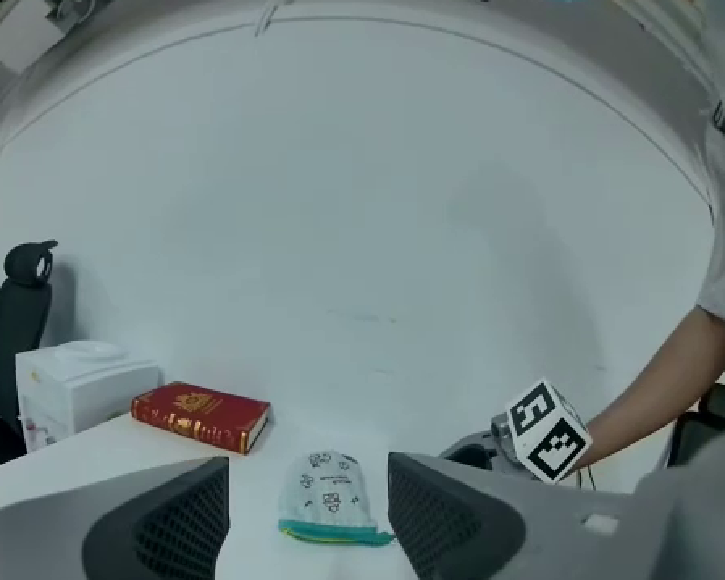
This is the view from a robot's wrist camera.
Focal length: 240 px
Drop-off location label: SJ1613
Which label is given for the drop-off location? The drop-off location label is SJ1613.
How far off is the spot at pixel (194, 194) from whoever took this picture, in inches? about 23.3 inches
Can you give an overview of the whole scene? A white table stands in front of a large plain pale wall, with a red book and a small light pouch with a green edge on it. A white box-shaped item and part of a black chair are on the left, and a person's arm reaches in on the right near a cube with black and white square markers. The jaws of a gripper frame the bottom of the view.
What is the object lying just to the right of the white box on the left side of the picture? It is a thick red book with gold decoration on its cover.
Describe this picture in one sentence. A gripper's two dark jaws reach over a white table holding a small patterned pouch and a red book, while a person's arm extends in from the right.
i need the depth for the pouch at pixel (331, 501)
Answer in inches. about 10.5 inches
